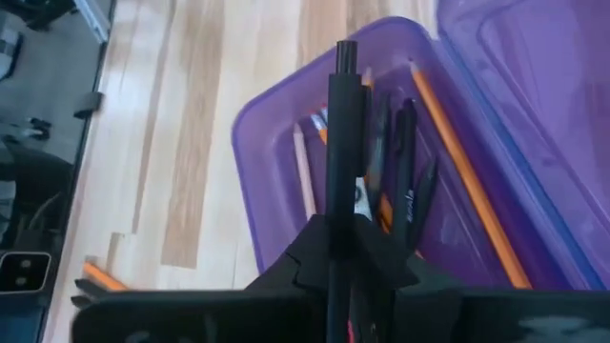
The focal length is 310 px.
For this image, determine the depth of the surface at (293, 246). Measure in centimeters.

7.9 centimetres

For this image, determine the depth of the surface at (395, 183). Measure in centimeters.

18.0 centimetres

For this image, determine the depth of the black pen at pixel (340, 143). Measure in centimeters.

9.5 centimetres

For this image, determine the depth of the surface at (589, 190). Measure in centimeters.

14.5 centimetres

For this image, determine the depth of the surface at (402, 140). Measure in centimeters.

18.5 centimetres

For this image, determine the depth of the surface at (353, 98). Measure in centimeters.

9.4 centimetres

How far off is the surface at (159, 284) from whoever took this picture, in centimeters?

27.7 centimetres

need distance the surface at (353, 98) to the black pen at pixel (340, 143)
Measure in centimeters.

1.4 centimetres

